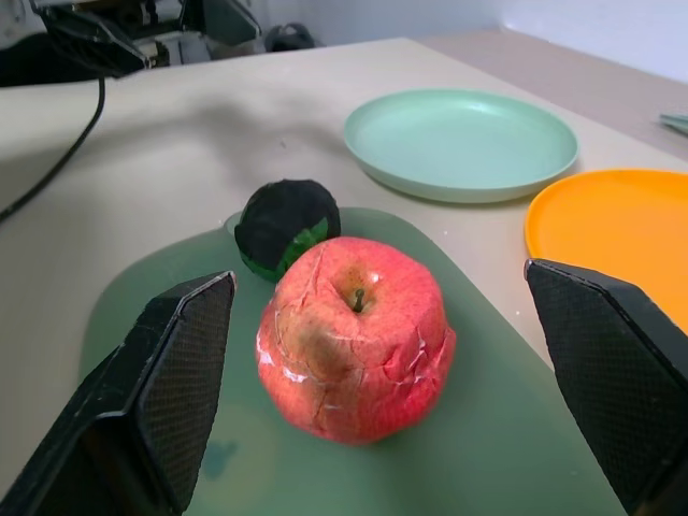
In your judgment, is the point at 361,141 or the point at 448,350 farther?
the point at 361,141

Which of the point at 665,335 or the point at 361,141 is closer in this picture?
the point at 665,335

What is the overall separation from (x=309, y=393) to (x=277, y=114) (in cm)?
37.0

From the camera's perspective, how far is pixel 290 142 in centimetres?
40.1

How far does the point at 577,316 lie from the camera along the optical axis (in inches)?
3.16

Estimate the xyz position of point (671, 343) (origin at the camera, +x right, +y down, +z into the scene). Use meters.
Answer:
(0.049, 0.013, 0.062)

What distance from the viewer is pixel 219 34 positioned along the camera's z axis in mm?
252

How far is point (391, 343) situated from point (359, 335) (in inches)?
0.44

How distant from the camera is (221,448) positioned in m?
0.17

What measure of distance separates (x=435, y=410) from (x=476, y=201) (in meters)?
0.17

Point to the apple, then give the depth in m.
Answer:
(355,340), 0.142 m

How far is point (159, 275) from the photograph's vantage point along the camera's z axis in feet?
0.84

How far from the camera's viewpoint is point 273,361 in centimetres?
15.7

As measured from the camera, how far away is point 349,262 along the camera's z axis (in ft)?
0.56

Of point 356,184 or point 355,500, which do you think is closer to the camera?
point 355,500

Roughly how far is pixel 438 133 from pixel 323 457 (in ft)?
1.05

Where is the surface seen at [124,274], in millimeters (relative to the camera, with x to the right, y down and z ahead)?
(-132, 10, 260)

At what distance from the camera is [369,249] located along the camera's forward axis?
17.4 centimetres
